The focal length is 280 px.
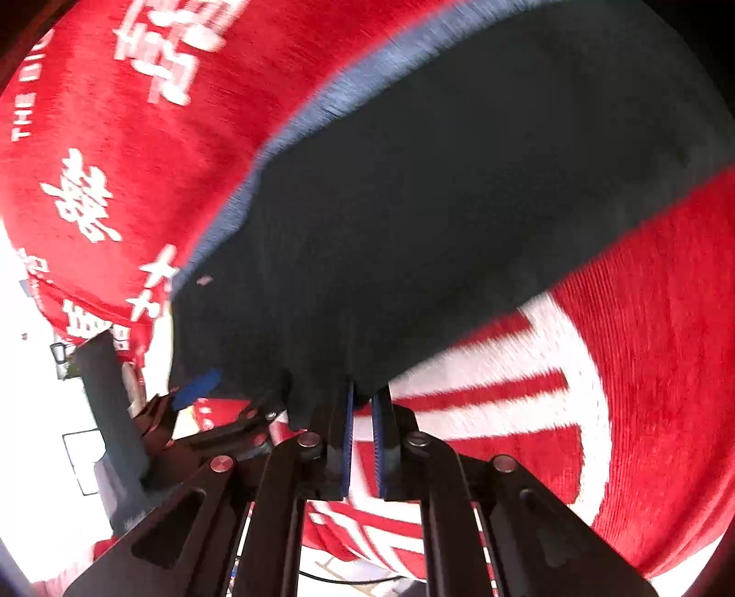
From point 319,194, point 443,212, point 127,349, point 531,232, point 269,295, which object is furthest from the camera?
point 127,349

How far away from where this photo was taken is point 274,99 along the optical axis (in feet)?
0.739

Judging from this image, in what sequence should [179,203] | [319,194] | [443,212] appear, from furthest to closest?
[179,203]
[319,194]
[443,212]

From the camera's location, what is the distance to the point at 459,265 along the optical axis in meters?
0.120

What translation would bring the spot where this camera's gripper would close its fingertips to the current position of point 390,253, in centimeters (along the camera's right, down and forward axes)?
(1.4, -6.7, 1.1)

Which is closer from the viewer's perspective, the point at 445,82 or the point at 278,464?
the point at 278,464

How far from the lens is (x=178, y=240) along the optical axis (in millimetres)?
424

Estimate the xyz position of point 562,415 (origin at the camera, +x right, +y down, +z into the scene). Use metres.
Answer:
(0.090, 0.045, 0.096)

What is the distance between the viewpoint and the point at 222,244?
0.879 ft

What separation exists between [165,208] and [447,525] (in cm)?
47.6

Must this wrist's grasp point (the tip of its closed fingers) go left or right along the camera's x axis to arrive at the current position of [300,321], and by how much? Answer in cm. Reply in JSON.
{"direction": "left", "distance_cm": 4.0}

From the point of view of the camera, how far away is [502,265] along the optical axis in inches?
4.29

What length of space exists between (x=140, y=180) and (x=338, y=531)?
486 mm

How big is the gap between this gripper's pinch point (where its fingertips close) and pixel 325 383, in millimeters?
45

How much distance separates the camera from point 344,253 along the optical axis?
15.7 cm

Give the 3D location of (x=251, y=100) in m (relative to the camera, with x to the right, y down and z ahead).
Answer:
(-0.114, -0.223, 0.217)

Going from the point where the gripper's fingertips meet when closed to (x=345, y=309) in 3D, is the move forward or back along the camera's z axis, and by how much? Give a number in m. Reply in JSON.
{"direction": "forward", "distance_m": 0.028}

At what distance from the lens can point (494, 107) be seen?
0.101 m

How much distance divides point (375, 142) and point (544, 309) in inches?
5.02

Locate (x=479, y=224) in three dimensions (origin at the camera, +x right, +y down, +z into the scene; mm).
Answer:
(53, -39, 113)

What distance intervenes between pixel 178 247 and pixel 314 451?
526 mm

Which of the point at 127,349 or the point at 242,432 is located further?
the point at 127,349

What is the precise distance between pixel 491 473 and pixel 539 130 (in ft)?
0.457

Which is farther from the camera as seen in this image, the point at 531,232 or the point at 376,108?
the point at 376,108

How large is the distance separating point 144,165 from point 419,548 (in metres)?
0.500

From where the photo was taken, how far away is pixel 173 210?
0.347m

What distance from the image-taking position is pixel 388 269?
0.459 feet
